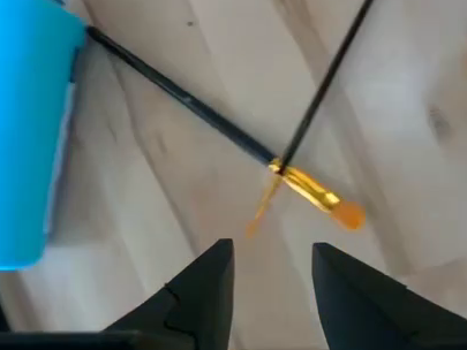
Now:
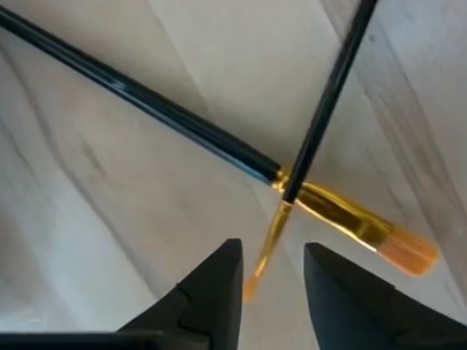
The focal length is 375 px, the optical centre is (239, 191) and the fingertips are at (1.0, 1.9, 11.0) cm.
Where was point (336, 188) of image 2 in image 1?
[308, 173]
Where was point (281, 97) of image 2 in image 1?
[280, 115]
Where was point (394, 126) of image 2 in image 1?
[346, 142]
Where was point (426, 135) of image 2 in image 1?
[363, 148]
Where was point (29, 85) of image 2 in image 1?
[129, 94]
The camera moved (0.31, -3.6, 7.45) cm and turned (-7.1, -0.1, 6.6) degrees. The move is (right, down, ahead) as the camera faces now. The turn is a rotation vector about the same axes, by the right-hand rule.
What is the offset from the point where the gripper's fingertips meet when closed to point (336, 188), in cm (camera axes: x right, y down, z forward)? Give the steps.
Same point in image 1: (308, 173)
Lens distortion: small
Corrected for the turn = (308, 173) rotated by (7.1, 0.1, -6.6) degrees = (304, 118)
Parallax in y = 118 - 188 = -70 px
Pixels from centre = 118 - 191 = -73 px
Depth = (focal length · move down - pixels from centre · move ahead) / parallax = (375 · (-3.6) - (-73) · 7.45) / (-70) = (-1350 - (-543.85)) / (-70) = -806.15 / (-70) = 11.5 cm
Right of the camera = (x - centre x) · depth / focal length = (336 - 239) · 11.5 / 375 = 3.0 cm
Down from the camera = (y - centre y) · depth / focal length = (188 - 191) · 11.5 / 375 = -0.1 cm
Offset = (right, down, depth) - fingertips = (3.0, -0.1, 11.5) - (1.0, 1.9, 11.0) = (2.0, -2.0, 0.5) cm
Between the fingers? maybe
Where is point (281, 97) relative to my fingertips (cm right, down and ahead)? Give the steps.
Same point in image 1: (280, 115)
Lens distortion: small
Corrected for the turn = (280, 115) rotated by (7.1, 0.1, -6.6) degrees = (270, 61)
Parallax in y = 61 - 97 = -36 px
Pixels from centre = 61 - 191 = -130 px
Depth = (focal length · move down - pixels from centre · move ahead) / parallax = (375 · (-3.6) - (-130) · 7.45) / (-36) = (-1350 - (-968.5)) / (-36) = -381.5 / (-36) = 10.6 cm
Right of the camera = (x - centre x) · depth / focal length = (281 - 239) · 10.6 / 375 = 1.2 cm
Down from the camera = (y - centre y) · depth / focal length = (97 - 191) · 10.6 / 375 = -2.7 cm
Offset = (right, down, depth) - fingertips = (1.2, -2.7, 10.6) - (1.0, 1.9, 11.0) = (0.2, -4.6, -0.4) cm
Between the fingers? no
